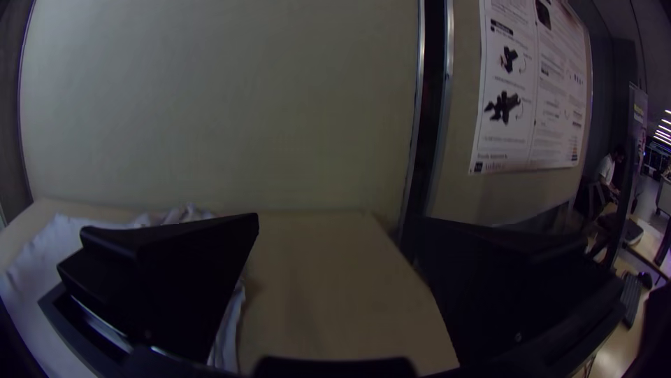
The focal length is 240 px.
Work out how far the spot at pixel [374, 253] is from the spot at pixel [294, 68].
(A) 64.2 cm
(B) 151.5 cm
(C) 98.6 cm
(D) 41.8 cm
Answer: D
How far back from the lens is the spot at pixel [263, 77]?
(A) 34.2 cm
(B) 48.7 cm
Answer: B
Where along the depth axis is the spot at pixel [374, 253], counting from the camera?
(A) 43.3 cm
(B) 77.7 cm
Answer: A
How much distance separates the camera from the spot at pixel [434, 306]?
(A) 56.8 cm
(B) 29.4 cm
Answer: B
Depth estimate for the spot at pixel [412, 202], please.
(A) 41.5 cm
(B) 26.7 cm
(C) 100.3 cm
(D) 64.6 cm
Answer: D
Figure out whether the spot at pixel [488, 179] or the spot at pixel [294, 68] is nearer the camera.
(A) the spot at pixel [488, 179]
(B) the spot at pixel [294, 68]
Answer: B
